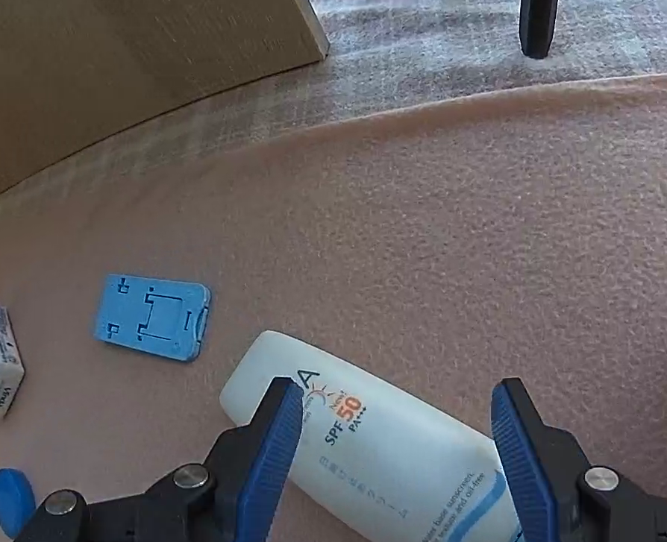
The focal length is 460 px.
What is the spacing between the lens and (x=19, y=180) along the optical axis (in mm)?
368

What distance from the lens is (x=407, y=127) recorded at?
192 millimetres

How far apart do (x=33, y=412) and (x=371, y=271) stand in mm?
248

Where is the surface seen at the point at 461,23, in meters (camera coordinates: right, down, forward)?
(0.062, -0.128, 0.205)

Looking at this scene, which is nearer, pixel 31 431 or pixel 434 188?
pixel 434 188

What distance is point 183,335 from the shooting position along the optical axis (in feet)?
0.662

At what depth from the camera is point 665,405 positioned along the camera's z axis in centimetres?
11.5

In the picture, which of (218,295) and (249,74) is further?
(249,74)

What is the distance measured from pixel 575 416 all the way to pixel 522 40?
0.163 m

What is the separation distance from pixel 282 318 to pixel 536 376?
10.1 cm

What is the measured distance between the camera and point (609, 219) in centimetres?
14.3

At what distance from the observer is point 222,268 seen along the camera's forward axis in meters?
0.211

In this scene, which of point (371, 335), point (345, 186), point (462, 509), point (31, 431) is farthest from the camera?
point (31, 431)

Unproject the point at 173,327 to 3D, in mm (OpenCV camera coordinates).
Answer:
(-76, 26, 206)

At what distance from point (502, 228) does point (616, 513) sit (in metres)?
0.117

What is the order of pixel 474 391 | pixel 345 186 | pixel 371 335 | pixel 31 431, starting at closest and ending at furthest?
pixel 474 391
pixel 371 335
pixel 345 186
pixel 31 431

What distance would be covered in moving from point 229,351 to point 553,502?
152 millimetres

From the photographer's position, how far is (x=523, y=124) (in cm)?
16.9

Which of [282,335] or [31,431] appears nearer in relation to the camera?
[282,335]

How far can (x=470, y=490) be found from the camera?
11.1 cm

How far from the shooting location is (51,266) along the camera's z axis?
0.288m

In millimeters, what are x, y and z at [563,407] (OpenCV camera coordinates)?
(73, 45, 130)

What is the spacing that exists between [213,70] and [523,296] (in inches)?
8.33
